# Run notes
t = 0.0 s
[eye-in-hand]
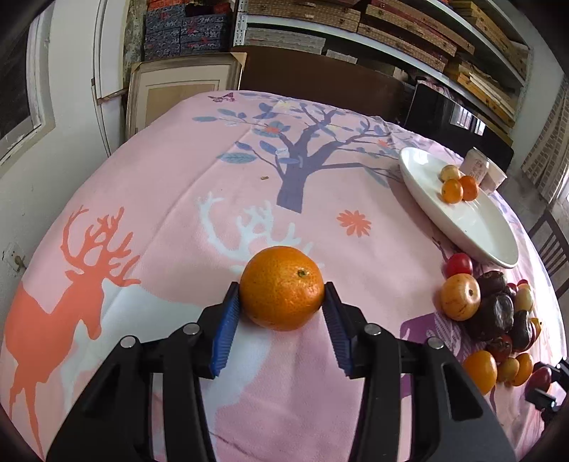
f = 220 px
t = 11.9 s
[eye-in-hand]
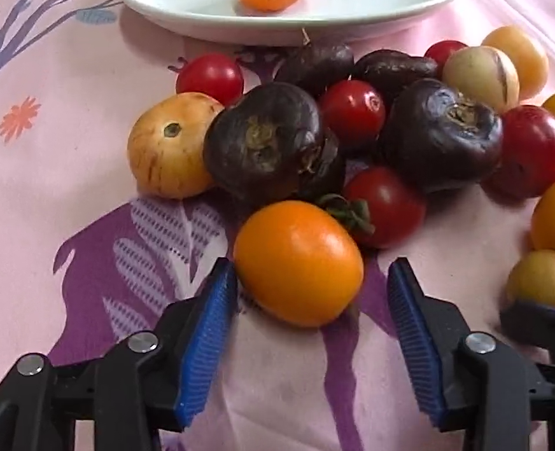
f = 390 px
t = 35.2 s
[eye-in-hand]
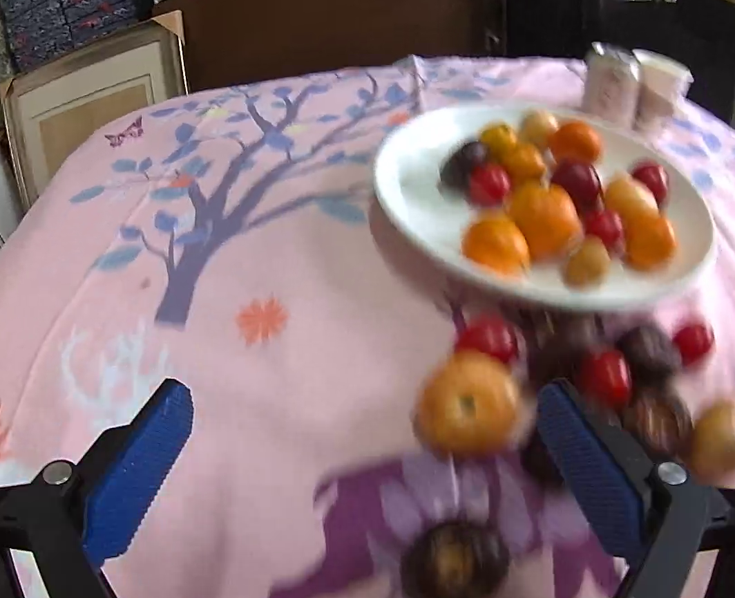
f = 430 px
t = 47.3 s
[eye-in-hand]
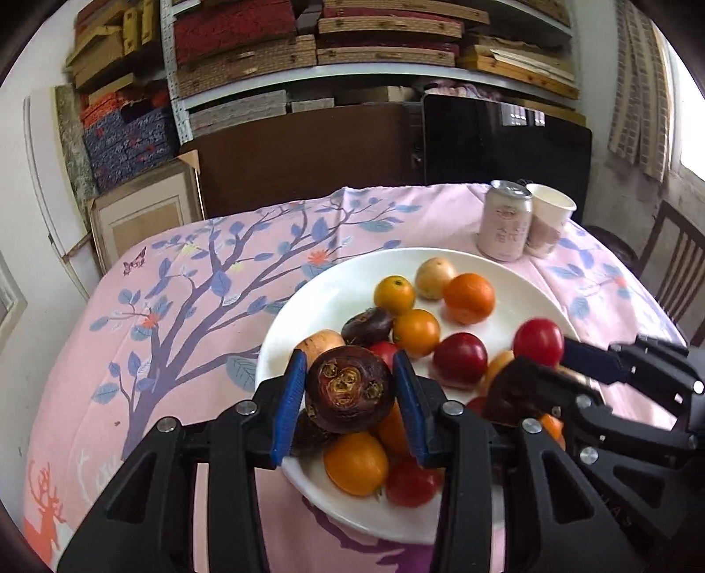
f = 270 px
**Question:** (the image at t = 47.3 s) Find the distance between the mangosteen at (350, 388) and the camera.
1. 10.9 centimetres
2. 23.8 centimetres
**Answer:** 1

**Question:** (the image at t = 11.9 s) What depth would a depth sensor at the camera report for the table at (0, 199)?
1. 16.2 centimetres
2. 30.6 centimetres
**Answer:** 1

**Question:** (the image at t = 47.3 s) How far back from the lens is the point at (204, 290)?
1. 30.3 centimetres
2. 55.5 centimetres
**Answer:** 1

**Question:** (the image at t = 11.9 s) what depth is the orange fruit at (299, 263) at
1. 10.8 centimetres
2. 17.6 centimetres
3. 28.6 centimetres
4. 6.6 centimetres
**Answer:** 1

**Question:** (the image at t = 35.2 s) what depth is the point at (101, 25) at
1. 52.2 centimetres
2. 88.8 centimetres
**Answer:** 2

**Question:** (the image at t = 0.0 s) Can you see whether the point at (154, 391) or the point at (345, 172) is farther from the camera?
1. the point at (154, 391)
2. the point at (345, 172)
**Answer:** 2

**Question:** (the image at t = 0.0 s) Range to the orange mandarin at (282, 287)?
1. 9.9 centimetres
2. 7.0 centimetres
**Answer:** 1

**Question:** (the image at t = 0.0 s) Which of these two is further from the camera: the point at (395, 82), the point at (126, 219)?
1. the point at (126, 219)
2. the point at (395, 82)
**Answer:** 2

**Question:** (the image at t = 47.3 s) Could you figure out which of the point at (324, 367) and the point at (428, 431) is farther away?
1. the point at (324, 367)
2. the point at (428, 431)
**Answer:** 1

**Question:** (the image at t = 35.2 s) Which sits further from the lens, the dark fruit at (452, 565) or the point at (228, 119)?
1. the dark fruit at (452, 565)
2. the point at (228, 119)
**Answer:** 2

